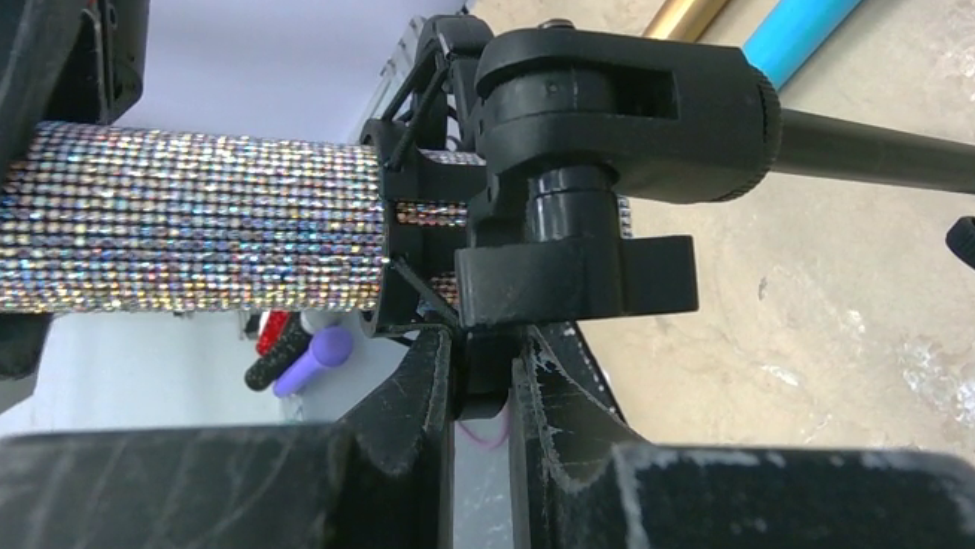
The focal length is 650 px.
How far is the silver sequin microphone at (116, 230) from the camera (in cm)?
13.0
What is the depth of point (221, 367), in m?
2.864
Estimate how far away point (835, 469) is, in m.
0.032
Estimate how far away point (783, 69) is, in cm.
36.6
